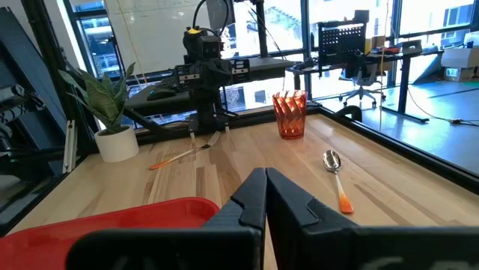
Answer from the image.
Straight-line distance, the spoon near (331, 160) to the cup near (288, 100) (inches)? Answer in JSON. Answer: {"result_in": 7.9}
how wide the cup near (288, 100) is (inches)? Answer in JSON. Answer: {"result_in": 2.9}
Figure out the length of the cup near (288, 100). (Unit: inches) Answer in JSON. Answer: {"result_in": 5.1}
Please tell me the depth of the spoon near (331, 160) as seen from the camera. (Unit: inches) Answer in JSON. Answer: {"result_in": 18.9}
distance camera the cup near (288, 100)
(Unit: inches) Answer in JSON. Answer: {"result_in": 24.1}
